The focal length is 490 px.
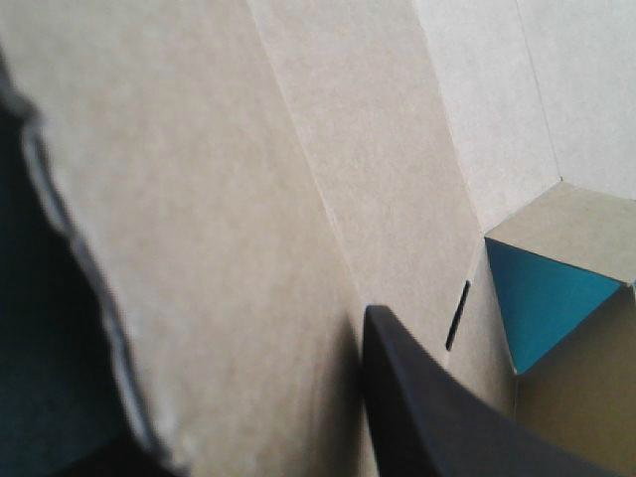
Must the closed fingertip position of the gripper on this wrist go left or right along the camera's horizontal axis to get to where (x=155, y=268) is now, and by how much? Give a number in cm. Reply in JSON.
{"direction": "left", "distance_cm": 2.3}

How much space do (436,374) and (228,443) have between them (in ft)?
0.122

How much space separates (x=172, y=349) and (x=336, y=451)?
2.01 inches

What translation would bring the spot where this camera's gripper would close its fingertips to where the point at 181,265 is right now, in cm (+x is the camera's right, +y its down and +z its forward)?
(-2.1, -2.4, -4.9)

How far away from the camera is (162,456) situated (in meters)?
0.059

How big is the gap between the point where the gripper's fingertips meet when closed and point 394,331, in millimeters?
26

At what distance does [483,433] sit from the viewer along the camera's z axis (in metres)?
0.067

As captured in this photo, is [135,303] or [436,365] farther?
[436,365]

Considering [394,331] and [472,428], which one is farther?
[394,331]

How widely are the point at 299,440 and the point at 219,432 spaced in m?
0.027

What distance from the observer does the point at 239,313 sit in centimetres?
8.0

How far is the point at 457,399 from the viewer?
7.7 cm

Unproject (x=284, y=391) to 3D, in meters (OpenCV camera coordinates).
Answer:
(-0.005, 0.031, 0.087)

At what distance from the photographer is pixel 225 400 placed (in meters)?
0.072

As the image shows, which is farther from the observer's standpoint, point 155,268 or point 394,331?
point 394,331

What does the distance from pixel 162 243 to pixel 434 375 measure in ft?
0.165

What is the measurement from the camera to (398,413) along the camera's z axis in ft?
0.263

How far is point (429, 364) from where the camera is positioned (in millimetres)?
88

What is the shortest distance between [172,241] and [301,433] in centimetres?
4.5

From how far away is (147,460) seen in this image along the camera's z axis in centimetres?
6.1

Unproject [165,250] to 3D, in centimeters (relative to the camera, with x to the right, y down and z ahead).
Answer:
(-2.1, 0.5, 6.9)

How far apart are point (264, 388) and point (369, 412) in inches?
1.46

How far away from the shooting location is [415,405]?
75 mm

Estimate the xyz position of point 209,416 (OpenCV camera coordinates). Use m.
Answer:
(-0.015, 0.029, 0.071)
